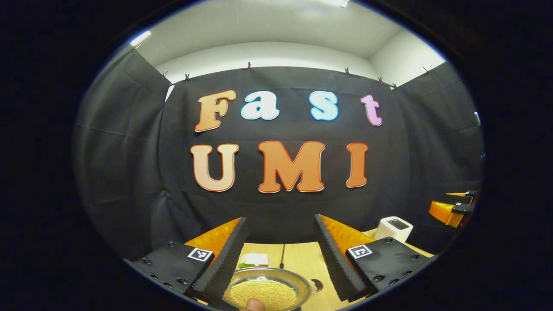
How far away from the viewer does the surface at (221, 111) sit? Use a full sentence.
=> The camera is separated from the surface at (221, 111) by 80.0 centimeters.
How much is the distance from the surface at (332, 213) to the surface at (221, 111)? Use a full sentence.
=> The vector from the surface at (332, 213) to the surface at (221, 111) has a length of 97.6 centimeters.
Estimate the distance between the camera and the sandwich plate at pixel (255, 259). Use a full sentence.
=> From the lens, the sandwich plate at pixel (255, 259) is about 49.1 centimeters away.
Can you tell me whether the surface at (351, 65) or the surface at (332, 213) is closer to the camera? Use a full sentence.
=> Depth-wise, of the surface at (351, 65) and the surface at (332, 213), the nearer is the surface at (332, 213).
